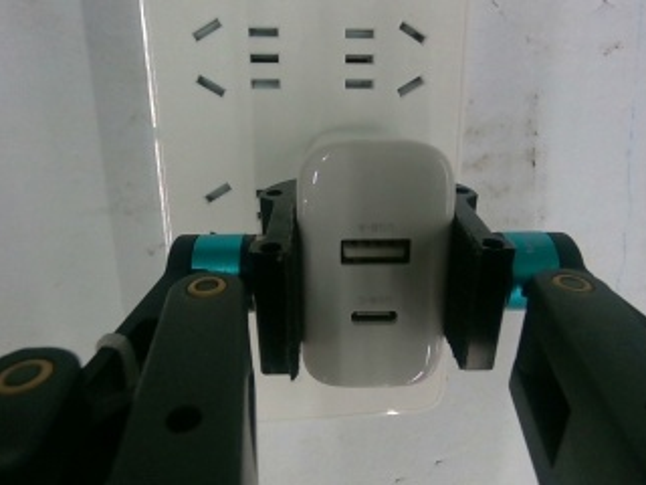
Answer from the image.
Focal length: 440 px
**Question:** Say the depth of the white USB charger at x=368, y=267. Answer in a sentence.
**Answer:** The distance between the lens and the white USB charger at x=368, y=267 is 9.3 cm.

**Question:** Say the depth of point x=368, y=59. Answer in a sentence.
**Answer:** The distance between the lens and point x=368, y=59 is 11.8 cm.

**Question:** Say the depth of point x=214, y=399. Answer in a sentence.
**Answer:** The distance between the lens and point x=214, y=399 is 5.2 cm.

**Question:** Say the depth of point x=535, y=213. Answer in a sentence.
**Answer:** The distance between the lens and point x=535, y=213 is 16.6 cm.

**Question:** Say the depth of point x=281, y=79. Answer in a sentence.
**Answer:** The distance between the lens and point x=281, y=79 is 11.7 cm.

